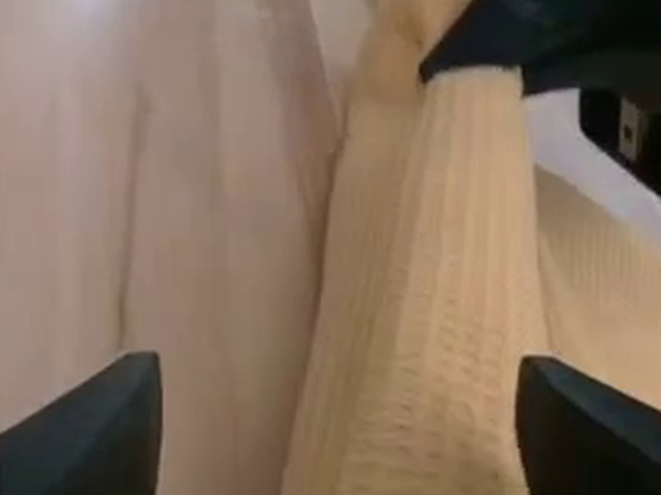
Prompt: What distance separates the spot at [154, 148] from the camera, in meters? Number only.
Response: 0.190

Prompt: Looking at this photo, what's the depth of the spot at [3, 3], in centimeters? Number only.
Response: 18.6

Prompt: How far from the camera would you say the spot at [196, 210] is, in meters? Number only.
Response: 0.186

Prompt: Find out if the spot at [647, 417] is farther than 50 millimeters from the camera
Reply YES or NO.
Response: YES

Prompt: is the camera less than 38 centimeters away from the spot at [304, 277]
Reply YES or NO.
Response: YES

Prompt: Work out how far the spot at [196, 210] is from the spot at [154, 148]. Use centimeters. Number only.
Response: 1.9

